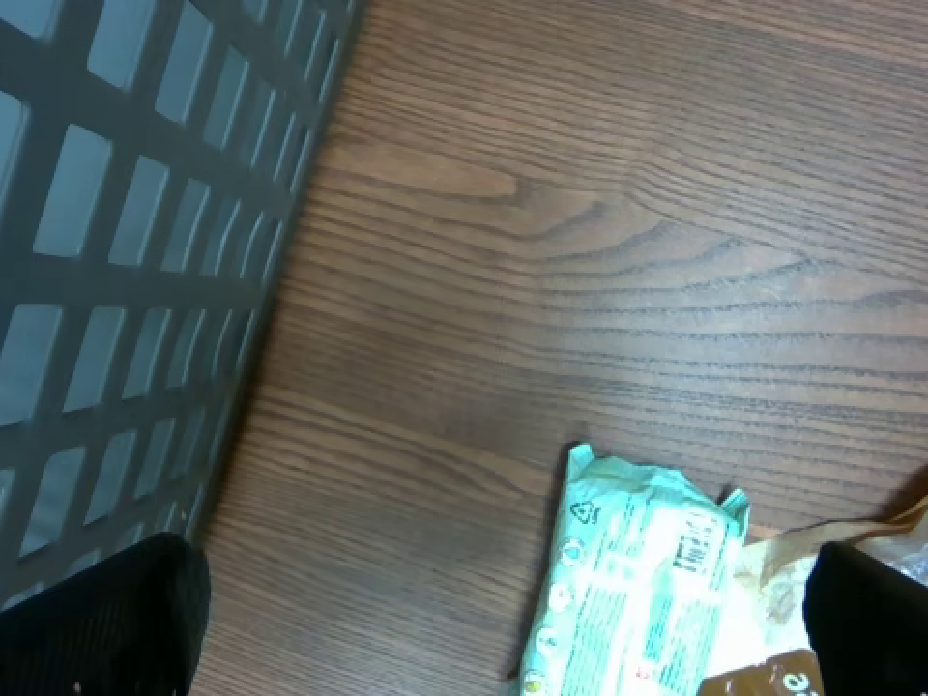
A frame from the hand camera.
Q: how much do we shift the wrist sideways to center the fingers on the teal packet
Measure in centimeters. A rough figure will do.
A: right 6 cm
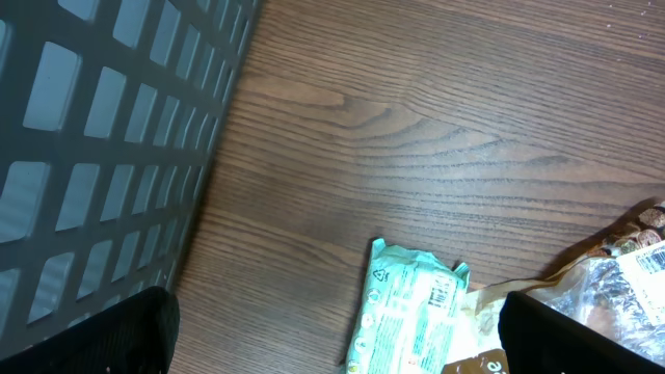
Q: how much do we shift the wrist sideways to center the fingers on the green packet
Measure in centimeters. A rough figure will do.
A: right 6 cm
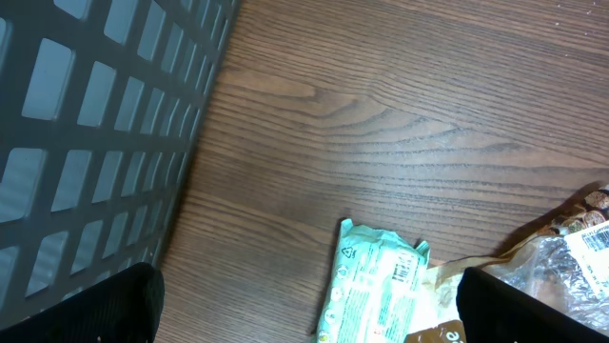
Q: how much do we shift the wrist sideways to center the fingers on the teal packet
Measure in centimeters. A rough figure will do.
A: right 6 cm
